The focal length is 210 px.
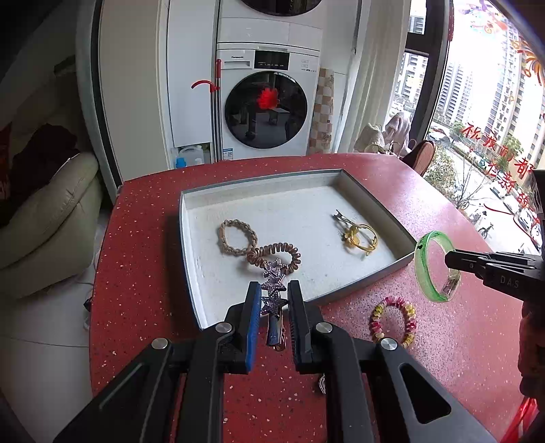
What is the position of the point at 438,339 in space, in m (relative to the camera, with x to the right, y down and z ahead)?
(0.210, 0.136, 0.181)

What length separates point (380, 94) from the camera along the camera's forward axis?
88.9cm

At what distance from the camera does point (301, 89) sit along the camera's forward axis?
1.027 metres

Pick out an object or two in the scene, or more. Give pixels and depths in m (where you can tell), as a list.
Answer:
- beige braided hair tie (237, 237)
- brown coil hair tie (276, 256)
- washing machine (269, 102): 1.038 m
- sofa (48, 221)
- green bangle (422, 269)
- red table (143, 273): 0.227 m

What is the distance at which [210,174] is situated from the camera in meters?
0.390

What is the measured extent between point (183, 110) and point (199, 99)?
106 millimetres

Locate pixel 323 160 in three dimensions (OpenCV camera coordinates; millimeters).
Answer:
(116, -174, 473)

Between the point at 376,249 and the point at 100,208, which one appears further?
the point at 100,208

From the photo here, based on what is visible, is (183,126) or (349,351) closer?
(349,351)

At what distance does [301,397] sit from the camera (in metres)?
0.148

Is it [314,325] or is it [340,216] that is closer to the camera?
[314,325]

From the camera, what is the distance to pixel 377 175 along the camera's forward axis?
453mm

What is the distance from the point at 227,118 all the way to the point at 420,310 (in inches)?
47.15

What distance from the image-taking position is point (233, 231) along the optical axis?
281mm

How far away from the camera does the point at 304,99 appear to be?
108.4cm

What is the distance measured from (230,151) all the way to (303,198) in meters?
1.000

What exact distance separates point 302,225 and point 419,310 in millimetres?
206

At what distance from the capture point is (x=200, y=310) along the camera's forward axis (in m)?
0.191
